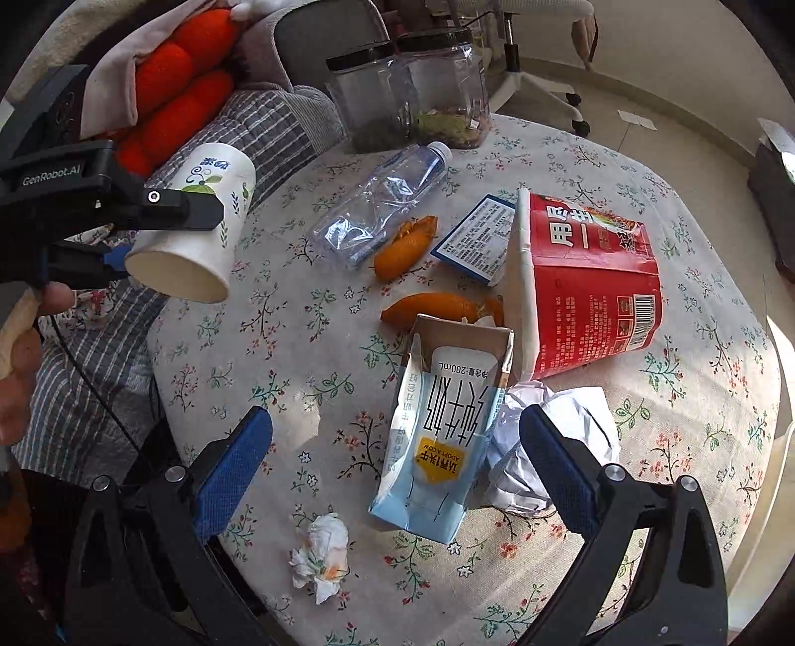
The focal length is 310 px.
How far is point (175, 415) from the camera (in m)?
0.249
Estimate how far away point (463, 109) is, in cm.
30.5
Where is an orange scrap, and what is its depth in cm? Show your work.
Location: (412, 241)
Edge pixels: (395, 237), (420, 259)
Apparent span = √((420 − 395)² + (259 − 237)²) = 33 px
Actual span ≈ 2.9 cm
Distance = focal length × actual span / apparent span = 310 × 2.9 / 33 = 27.2 cm
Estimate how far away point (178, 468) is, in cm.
6.2
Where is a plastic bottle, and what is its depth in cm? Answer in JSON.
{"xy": [371, 211], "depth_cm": 26.2}
